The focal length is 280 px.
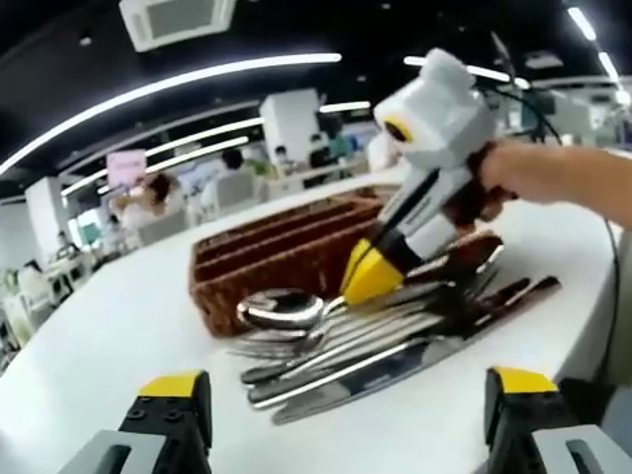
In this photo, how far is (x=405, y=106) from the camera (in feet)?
0.588

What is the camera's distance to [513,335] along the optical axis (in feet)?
0.425

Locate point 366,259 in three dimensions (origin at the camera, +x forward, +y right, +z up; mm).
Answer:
(205, 37, -16)

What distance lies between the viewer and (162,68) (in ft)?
8.516

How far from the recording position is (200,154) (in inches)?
174.13

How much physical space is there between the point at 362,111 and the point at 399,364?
15.482ft

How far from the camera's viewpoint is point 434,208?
0.600 ft

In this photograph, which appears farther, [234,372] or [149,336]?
[149,336]

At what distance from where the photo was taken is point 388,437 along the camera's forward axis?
3.86 inches

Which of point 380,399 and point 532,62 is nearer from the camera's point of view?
point 380,399

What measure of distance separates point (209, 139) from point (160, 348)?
4.851 metres

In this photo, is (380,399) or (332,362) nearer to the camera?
(380,399)

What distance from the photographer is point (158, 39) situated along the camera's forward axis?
1877mm

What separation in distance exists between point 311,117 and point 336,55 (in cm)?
111.4

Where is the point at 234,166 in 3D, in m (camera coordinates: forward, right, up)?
(2.431, -0.729, 0.633)

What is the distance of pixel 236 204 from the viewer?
251.3cm

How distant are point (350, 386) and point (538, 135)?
78.44 inches

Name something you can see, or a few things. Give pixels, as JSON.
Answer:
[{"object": "tray", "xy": [268, 252]}]
